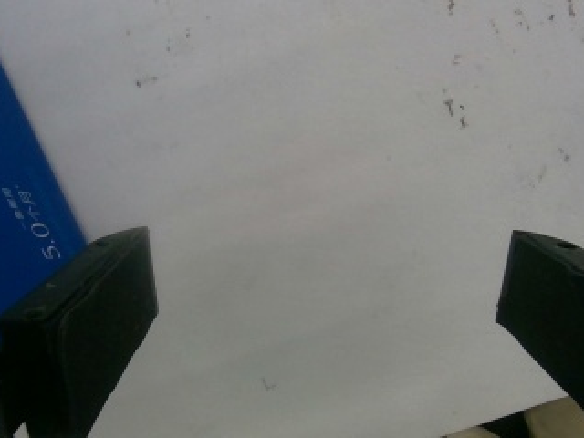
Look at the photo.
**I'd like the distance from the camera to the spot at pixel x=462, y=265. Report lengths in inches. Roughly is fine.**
Around 8 in.

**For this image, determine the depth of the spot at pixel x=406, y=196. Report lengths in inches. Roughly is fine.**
The spot at pixel x=406, y=196 sits about 8 in away.

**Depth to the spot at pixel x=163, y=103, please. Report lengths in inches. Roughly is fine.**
Estimated at 7 in.

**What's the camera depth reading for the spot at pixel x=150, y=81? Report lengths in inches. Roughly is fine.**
About 7 in from the camera.

